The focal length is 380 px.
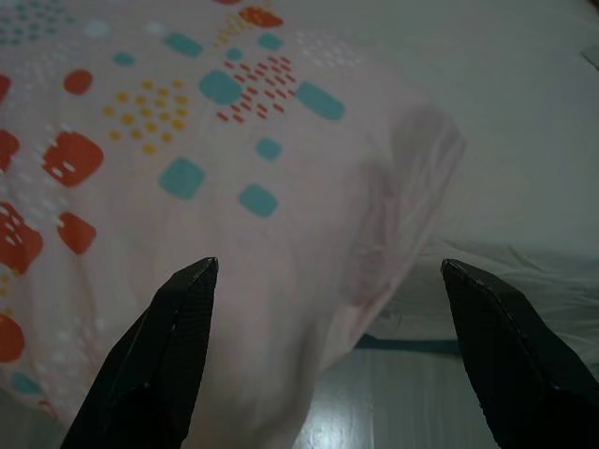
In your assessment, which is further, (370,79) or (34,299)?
(370,79)

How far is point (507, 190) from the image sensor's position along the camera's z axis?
0.44 metres

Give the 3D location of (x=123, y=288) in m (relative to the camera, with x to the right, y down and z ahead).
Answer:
(-0.103, 0.041, 0.227)

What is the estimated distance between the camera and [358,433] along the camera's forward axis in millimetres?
716

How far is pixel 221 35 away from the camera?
0.30 meters

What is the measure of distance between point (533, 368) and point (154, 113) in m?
0.25

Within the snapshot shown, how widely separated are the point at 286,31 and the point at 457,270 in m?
0.28

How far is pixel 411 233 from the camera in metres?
0.35

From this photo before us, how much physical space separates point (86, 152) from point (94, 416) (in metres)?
0.22

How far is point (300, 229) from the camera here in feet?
0.82

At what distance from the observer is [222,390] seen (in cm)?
22.5

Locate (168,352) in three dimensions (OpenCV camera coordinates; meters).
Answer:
(-0.025, 0.026, 0.074)

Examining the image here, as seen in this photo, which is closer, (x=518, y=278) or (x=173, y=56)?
(x=173, y=56)

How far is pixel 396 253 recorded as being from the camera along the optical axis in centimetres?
34.4

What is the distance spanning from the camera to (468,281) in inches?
3.86

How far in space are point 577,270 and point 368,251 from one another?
0.26 m

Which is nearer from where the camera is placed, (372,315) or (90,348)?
(90,348)

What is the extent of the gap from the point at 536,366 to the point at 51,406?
10.96 inches

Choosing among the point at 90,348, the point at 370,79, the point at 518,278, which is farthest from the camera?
the point at 518,278

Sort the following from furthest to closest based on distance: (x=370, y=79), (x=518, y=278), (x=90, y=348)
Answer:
(x=518, y=278) → (x=370, y=79) → (x=90, y=348)

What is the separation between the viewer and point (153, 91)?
264mm

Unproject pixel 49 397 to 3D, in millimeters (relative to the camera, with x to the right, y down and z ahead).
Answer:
(-153, 109, 237)

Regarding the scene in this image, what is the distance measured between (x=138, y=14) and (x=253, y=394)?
0.956 ft
